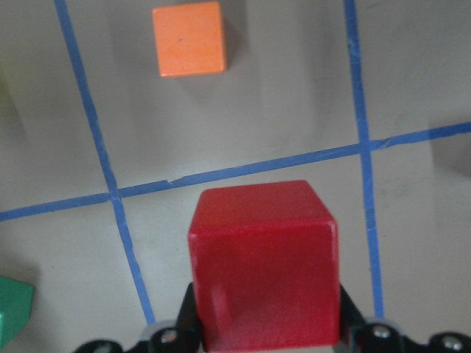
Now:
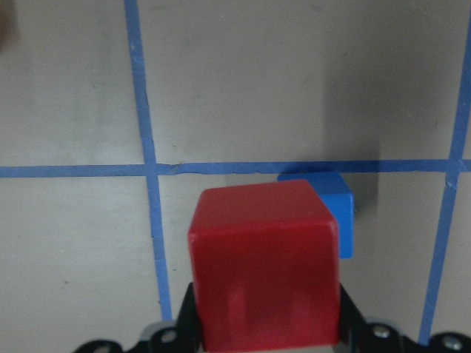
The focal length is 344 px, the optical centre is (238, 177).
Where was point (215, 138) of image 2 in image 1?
[422, 109]
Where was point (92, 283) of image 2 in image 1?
hidden
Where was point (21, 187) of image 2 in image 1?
[245, 184]
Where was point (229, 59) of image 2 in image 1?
[434, 39]
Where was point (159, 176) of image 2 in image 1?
[372, 152]
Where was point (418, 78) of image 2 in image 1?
out of view
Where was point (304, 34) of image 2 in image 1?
out of view
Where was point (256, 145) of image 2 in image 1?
[458, 109]
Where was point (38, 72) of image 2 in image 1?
[266, 78]
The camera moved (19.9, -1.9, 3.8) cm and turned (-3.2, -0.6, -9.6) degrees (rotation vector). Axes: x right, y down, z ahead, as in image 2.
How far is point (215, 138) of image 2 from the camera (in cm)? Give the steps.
In image 1: (422, 109)
Lens distortion: small
With the camera's turn undone = (422, 109) rotated by (3.2, 0.6, 9.6) degrees = (439, 121)
Parallax in x = 439 - 215 = 224 px
Pixels from centre = 439 - 238 = 201 px
Depth = (focal length * move right - pixels from centre * move ahead) / parallax = (344 * 19.9 - 201 * 3.8) / 224 = (6845.6 - 763.8) / 224 = 6081.8 / 224 = 27.2 cm
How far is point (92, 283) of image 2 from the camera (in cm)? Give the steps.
In image 1: hidden, so can't triangulate
Depth ≈ 32.3 cm
